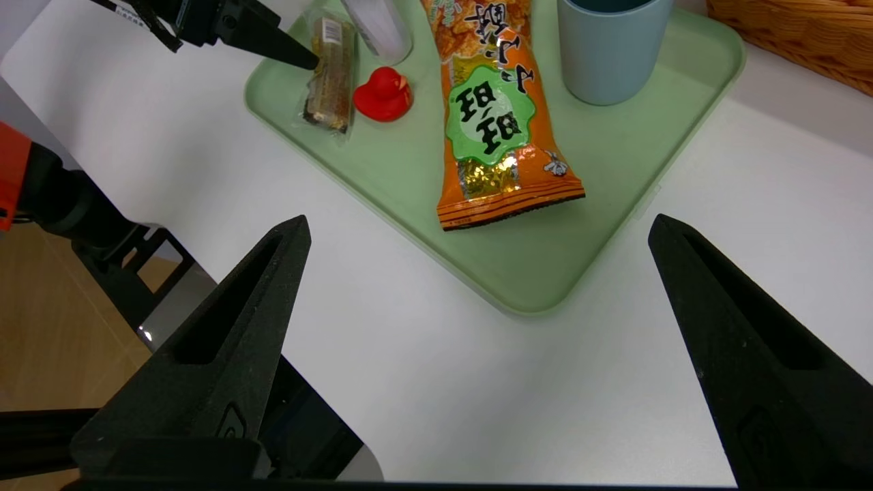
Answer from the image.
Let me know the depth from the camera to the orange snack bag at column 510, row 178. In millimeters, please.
The orange snack bag at column 510, row 178 sits about 320 millimeters away.
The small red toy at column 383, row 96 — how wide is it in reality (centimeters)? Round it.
5 centimeters wide.
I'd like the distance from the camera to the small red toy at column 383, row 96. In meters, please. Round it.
About 0.37 meters from the camera.
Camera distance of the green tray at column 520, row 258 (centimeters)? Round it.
33 centimeters or so.
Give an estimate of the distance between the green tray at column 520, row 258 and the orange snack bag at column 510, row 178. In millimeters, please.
It's about 60 millimeters.
